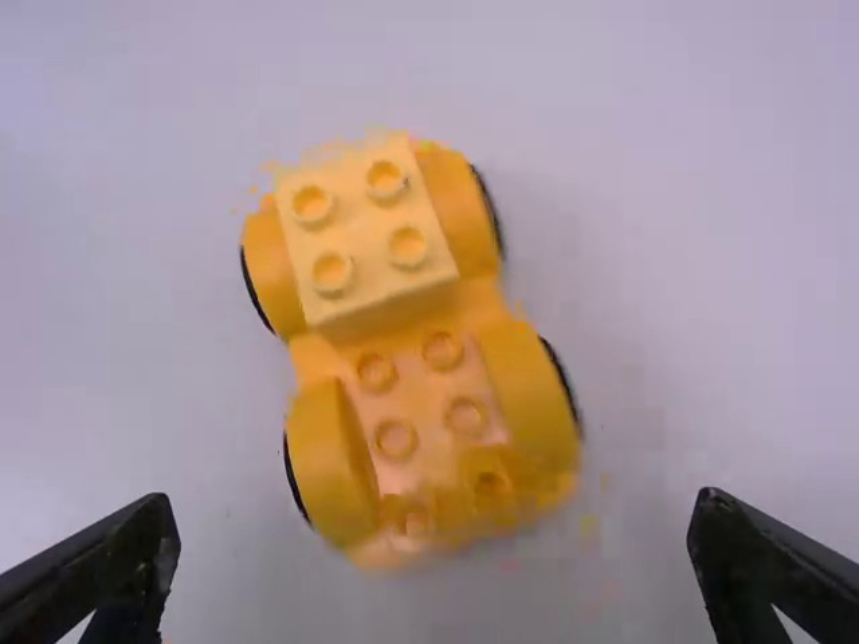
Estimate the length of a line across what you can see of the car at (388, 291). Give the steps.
True size ≈ 8.7 cm
Edge pixels: (346, 147), (463, 546)
Apparent size = sqrt((463 - 346)^2 + (546 - 147)^2) = 416 px
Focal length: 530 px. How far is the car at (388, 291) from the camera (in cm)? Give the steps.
Distance = focal length * true size / apparent size = 530 * 8.7 / 416 = 11.1 cm
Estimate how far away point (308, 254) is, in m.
0.107
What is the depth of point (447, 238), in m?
0.115
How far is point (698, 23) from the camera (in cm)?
16.1
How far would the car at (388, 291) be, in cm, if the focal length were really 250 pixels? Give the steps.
Distance = focal length * true size / apparent size = 250 * 8.7 / 416 = 5.2 cm
